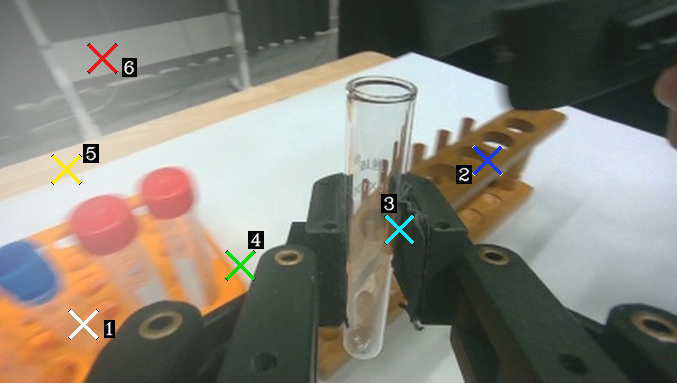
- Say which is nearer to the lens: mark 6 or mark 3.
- Mark 3, it seems.
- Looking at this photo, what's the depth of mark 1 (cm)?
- That's 13.7cm.
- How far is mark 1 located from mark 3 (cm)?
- That's roughly 13.4cm.
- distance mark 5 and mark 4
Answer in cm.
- About 25.5cm apart.
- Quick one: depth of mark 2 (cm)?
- I'd estimate 22.1cm.
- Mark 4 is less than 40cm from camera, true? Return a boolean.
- true
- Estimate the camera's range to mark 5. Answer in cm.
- 36.5cm from the camera.
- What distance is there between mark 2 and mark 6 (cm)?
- roughly 164.6cm
